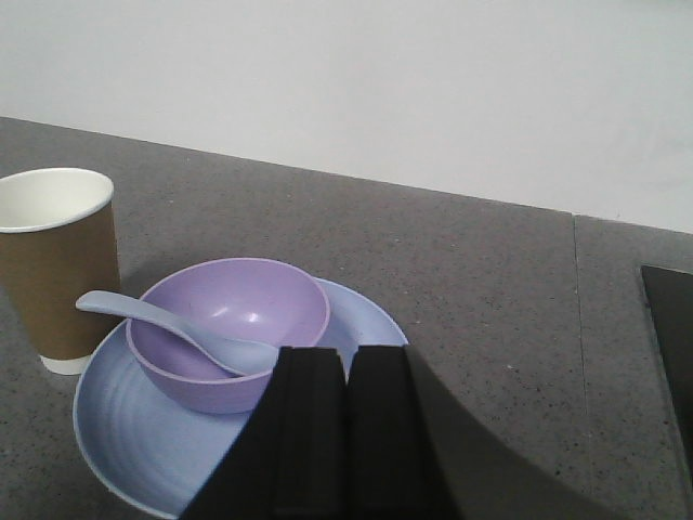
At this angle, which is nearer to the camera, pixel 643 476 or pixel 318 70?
pixel 643 476

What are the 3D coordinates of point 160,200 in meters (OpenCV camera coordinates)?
(-0.218, -0.048, 0.634)

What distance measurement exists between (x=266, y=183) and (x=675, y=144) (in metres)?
0.466

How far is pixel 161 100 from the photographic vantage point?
76.0 centimetres

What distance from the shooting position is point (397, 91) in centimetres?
64.5

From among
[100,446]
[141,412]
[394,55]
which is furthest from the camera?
[394,55]

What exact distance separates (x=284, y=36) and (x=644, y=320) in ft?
1.645

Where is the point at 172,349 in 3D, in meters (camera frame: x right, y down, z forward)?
(-0.122, 0.076, 0.380)

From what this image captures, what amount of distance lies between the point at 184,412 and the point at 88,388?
2.50 inches

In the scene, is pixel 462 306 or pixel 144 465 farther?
pixel 462 306

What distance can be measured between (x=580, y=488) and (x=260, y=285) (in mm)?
258

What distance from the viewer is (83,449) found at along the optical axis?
0.302 meters

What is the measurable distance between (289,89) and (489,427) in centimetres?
48.6

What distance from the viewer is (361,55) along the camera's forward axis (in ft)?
2.098

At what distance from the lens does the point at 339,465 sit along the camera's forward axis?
0.258 ft

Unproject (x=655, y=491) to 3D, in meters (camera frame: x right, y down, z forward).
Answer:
(0.189, 0.153, 0.330)

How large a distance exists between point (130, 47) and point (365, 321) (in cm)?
54.8

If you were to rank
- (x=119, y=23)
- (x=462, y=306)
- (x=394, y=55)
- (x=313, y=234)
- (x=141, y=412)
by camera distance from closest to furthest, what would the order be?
(x=141, y=412), (x=462, y=306), (x=313, y=234), (x=394, y=55), (x=119, y=23)

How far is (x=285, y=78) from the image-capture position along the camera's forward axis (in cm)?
68.5

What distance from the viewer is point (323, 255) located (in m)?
0.545

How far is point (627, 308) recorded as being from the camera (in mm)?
489

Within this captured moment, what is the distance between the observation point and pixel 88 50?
0.761 m

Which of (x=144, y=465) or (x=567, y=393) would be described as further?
(x=567, y=393)
